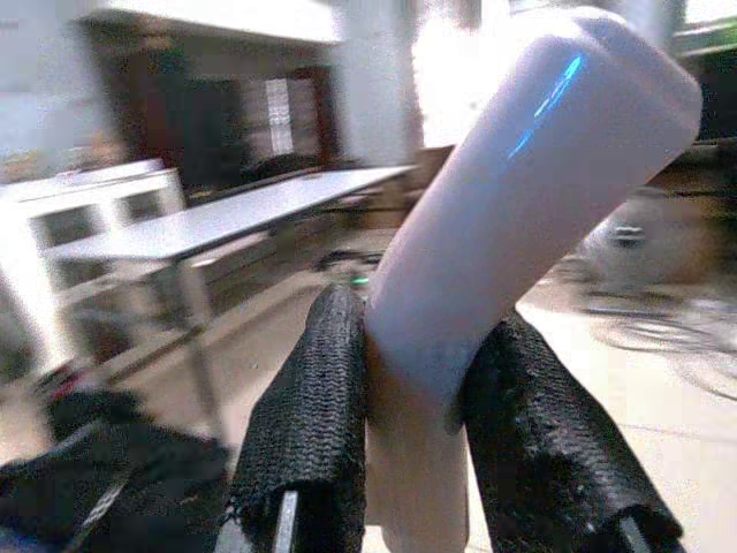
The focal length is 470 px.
| nearest to cam (pixel 402,421|pixel 628,70) | Pixel 628,70 |
| pixel 469,388 depth from viewpoint | 76 mm |
| depth of pixel 451,225 | 69 mm |
| measured depth of pixel 524,353 | 71 mm |
| pixel 511,298 camera range | 71 mm |
| pixel 539,36 distance from viewpoint | 65 mm |
